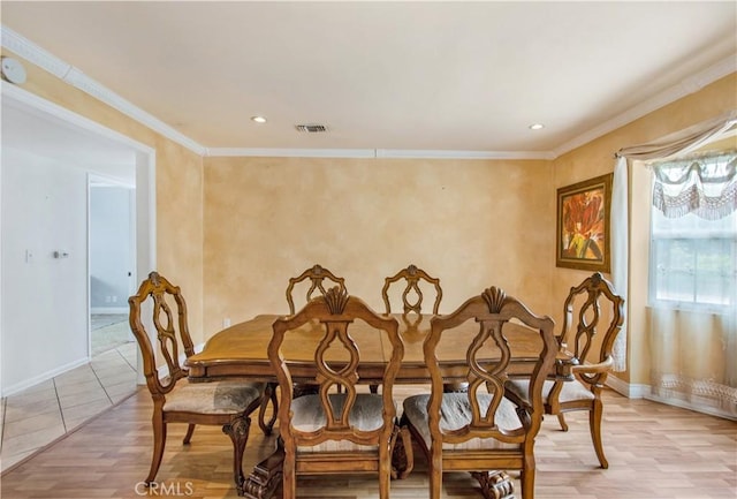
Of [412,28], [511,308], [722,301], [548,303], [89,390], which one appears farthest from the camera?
[548,303]

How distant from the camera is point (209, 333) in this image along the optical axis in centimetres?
418

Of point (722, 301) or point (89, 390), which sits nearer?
point (722, 301)

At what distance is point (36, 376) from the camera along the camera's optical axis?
3.34 meters

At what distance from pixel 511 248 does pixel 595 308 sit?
84.4 inches

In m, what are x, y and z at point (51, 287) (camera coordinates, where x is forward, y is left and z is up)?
(3.55, 3.28, -0.39)

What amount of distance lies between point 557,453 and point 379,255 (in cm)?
257

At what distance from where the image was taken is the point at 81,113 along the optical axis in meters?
2.38

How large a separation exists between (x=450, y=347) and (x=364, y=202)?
2628 mm

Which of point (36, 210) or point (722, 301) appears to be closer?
point (722, 301)

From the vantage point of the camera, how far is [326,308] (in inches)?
52.2

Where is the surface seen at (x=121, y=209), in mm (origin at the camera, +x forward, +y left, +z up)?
(6402, 4596, 750)

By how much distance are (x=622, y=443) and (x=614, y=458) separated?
0.77 ft

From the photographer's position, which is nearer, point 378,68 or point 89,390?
point 378,68

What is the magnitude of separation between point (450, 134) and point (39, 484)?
3.97 m

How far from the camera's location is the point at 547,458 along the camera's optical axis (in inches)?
84.1

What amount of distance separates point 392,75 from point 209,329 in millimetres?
3516

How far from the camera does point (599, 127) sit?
329 cm

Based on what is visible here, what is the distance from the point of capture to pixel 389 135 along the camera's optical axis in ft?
11.7

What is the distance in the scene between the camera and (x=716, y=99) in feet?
7.50

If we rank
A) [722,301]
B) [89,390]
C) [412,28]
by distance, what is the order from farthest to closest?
[89,390] → [722,301] → [412,28]

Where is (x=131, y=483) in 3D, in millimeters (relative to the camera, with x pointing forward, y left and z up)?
(1903, 1309, -1293)

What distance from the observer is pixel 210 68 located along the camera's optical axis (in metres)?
2.22
